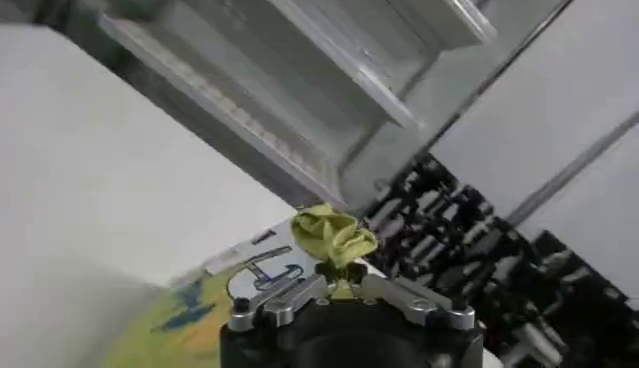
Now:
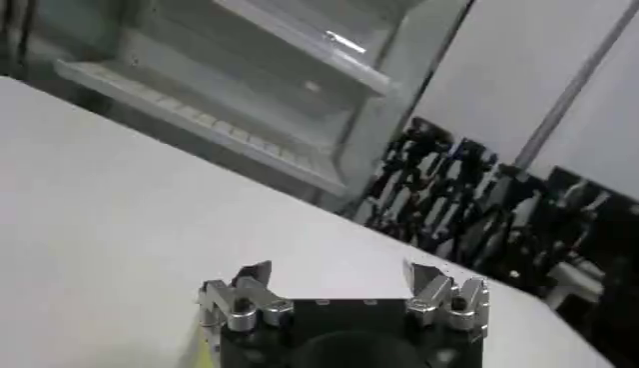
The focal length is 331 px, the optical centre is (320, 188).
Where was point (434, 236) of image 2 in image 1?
[415, 268]
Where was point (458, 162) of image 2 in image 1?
[456, 205]
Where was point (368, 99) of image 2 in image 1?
[385, 123]
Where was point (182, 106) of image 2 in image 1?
[207, 85]
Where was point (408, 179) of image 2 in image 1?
[405, 210]
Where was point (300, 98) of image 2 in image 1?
[321, 105]
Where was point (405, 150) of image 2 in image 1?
[409, 181]
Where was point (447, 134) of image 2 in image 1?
[453, 178]
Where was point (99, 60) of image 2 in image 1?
[139, 21]
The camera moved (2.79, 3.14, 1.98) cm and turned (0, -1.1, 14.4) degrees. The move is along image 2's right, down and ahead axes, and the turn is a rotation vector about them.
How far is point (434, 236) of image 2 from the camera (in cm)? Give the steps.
Match in image 1: (415, 268)
Lens distortion: small
Without the rotation = (415, 268) rotated by (0, 1.1, -14.4) degrees = (439, 241)
Disparity in x = 439 - 434 = 5 px, too small to triangulate
Depth by eye: about 144.9 cm
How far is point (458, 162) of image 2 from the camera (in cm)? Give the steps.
Match in image 1: (456, 205)
Lens distortion: small
Without the rotation = (456, 205) rotated by (0, 1.1, -14.4) degrees = (463, 170)
Disparity in y = 170 - 162 = 8 px, too small to triangulate
Depth by eye: about 140.2 cm
